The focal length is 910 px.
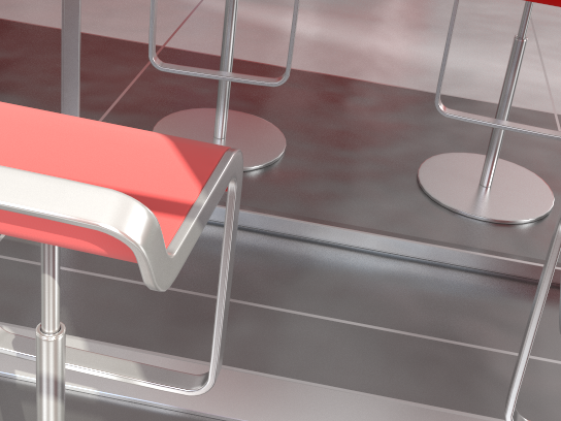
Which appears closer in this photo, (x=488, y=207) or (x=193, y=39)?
(x=488, y=207)

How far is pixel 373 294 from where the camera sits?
2237mm

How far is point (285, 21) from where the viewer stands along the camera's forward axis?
3.90m

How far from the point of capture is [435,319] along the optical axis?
2177mm

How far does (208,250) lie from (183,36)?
1511 millimetres

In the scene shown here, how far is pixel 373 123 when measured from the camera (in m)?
3.09

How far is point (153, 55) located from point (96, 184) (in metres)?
1.51

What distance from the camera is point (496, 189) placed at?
2753 millimetres

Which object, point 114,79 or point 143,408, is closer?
point 143,408

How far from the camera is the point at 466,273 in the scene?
7.74ft

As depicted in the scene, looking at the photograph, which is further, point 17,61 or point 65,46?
point 17,61

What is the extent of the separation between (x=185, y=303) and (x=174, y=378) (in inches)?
25.9

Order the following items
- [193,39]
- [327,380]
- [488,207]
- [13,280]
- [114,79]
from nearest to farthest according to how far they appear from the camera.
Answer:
[327,380]
[13,280]
[488,207]
[114,79]
[193,39]

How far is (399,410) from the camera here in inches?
72.2

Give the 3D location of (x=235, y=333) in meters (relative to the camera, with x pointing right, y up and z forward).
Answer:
(-0.10, -0.27, 2.05)

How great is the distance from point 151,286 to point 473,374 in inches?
49.6

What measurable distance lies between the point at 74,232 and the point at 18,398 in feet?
3.31

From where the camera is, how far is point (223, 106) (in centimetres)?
278

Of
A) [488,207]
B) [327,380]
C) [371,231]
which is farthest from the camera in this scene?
[488,207]

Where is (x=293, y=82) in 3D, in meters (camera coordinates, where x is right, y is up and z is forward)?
(0.05, 0.47, 3.33)

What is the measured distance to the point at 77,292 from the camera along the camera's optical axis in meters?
2.12

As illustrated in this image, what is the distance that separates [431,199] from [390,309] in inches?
22.9

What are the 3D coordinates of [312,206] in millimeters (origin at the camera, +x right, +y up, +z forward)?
(91, 11, 2564)
